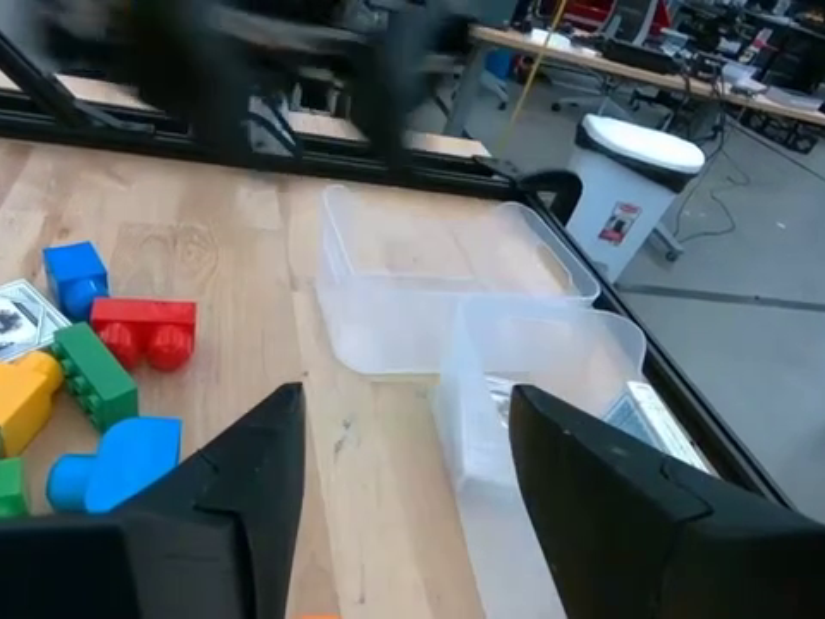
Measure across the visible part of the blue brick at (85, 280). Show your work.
True size: about 3.8 cm
Edges: (49, 287), (107, 277)
Size in the image = sqrt((107 - 49)^2 + (287 - 277)^2) = 59 px
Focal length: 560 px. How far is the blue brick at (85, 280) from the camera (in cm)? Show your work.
Depth = focal length * true size / size in the image = 560 * 3.8 / 59 = 36.1 cm
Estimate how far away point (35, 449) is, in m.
0.300
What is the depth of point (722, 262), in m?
2.863
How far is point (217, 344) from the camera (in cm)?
39.3
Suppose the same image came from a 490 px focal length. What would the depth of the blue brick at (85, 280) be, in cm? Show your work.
Depth = focal length * true size / size in the image = 490 * 3.8 / 59 = 31.6 cm
